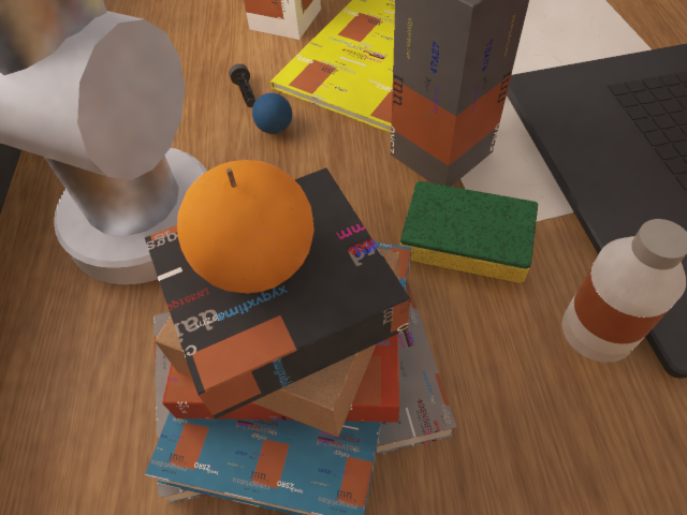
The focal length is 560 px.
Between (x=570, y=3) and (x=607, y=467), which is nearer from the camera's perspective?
(x=607, y=467)

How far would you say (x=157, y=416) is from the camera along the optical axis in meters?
0.400

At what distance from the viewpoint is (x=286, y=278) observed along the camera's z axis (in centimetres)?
27.1

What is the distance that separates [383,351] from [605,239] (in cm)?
24.4

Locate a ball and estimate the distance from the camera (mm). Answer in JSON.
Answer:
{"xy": [272, 113], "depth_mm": 558}

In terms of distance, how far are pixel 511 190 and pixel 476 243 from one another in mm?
99

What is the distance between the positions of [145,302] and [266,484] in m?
0.210

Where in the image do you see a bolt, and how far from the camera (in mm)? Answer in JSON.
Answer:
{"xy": [242, 79], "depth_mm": 617}

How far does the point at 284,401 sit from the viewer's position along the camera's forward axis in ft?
1.029

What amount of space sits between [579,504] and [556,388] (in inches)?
3.20

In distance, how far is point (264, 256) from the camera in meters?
0.250

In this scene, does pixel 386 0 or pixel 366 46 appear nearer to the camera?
pixel 366 46

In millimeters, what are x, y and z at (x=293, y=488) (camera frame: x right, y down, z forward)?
(-31, 143, 344)

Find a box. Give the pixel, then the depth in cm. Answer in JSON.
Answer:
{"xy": [286, 317], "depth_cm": 28.2}

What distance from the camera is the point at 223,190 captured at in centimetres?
25.0

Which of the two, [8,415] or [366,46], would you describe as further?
[366,46]

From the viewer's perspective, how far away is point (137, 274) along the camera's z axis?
47.6 cm

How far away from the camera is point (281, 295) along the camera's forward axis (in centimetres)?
28.9

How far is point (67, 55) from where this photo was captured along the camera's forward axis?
13.23 inches

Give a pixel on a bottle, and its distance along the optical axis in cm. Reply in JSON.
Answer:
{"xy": [627, 292], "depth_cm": 36.0}

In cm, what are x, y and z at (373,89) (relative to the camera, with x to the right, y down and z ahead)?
(3.2, -18.3, 60.7)
